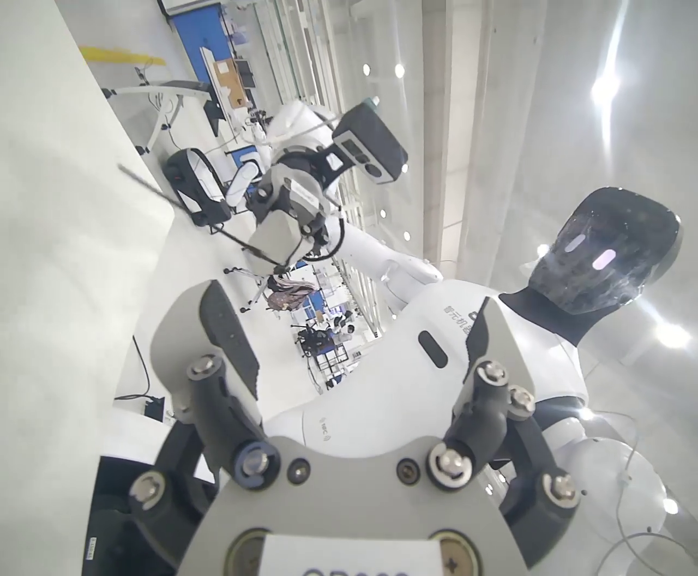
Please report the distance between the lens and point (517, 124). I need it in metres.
about 3.639 metres
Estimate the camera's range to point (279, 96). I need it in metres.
about 5.308 metres
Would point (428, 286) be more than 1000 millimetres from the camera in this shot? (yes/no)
no
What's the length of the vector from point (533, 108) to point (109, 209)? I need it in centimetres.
about 471.7 centimetres
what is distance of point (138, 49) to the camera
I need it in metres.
about 2.519 metres
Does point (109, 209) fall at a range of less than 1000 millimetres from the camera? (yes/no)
yes
